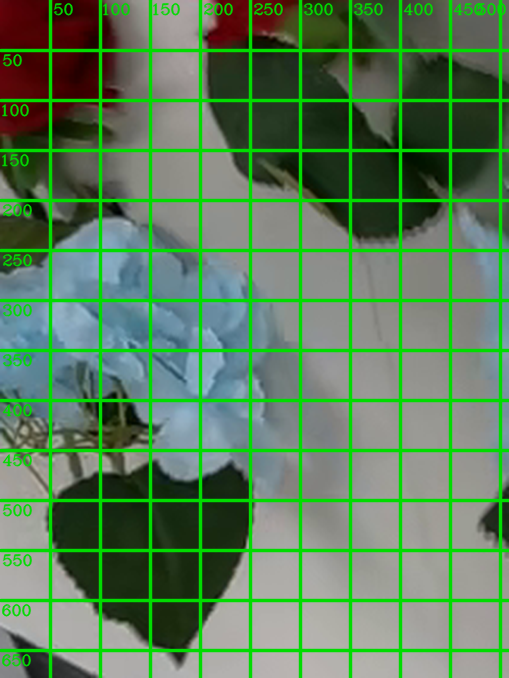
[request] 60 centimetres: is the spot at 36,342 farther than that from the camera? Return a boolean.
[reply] False
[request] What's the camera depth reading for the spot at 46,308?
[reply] Roughly 38.1 centimetres
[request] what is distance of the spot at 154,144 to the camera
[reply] Roughly 40.1 centimetres
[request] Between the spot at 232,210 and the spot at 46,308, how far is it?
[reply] Roughly 8.5 centimetres
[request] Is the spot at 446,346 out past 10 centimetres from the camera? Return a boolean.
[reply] True
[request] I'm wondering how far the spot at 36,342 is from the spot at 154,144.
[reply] Roughly 9.7 centimetres
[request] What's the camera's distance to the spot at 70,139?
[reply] Roughly 43.7 centimetres
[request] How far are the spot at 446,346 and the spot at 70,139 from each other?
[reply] Roughly 20.3 centimetres
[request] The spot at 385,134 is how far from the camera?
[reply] Roughly 32.3 centimetres
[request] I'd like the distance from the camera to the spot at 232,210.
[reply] Roughly 38.5 centimetres
